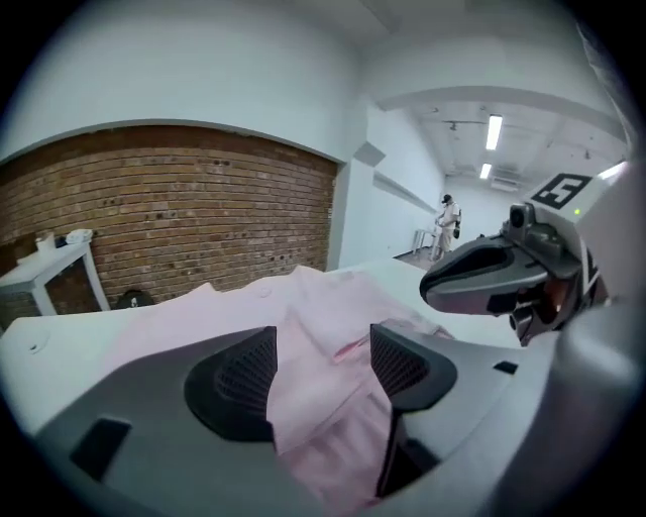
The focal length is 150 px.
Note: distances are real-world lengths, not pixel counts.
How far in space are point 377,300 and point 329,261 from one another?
150.2 centimetres

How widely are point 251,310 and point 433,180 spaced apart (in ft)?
16.963

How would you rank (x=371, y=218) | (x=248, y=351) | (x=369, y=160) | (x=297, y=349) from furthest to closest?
(x=371, y=218) > (x=369, y=160) > (x=297, y=349) > (x=248, y=351)

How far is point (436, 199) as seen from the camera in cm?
420.1

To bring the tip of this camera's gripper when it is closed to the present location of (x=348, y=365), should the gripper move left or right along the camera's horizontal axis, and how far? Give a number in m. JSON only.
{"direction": "right", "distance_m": 0.021}

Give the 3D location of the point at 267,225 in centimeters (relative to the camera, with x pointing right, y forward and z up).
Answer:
(-45.6, 122.1, 23.9)

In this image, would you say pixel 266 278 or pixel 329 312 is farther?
pixel 266 278

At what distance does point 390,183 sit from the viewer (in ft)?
7.139

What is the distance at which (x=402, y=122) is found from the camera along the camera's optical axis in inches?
74.62

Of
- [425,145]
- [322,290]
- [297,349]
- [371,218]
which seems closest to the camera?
[297,349]

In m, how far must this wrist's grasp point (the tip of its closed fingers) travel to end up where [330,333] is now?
0.100

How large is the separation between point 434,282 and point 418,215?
4377mm

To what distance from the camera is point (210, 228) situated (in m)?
0.931

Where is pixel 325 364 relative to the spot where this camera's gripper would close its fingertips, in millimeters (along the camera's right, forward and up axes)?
(-5, 37, -68)

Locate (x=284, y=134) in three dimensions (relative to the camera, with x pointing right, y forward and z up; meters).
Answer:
(-0.283, 0.938, 0.883)

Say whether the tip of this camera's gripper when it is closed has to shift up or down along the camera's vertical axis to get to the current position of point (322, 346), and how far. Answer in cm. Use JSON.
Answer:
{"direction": "down", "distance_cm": 6.1}

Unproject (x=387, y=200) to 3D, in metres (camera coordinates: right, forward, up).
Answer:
(1.067, 2.335, 0.892)

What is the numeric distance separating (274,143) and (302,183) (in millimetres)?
415

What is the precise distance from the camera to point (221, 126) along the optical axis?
0.687 meters

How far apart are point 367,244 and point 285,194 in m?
1.528

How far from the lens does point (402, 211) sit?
9.309ft

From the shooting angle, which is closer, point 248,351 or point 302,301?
point 248,351

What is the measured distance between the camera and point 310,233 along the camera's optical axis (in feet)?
5.046

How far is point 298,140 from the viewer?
3.358 ft

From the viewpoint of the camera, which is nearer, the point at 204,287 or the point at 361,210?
the point at 204,287

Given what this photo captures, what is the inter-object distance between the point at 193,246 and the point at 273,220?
64.7 cm

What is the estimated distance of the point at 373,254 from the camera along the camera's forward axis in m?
2.528
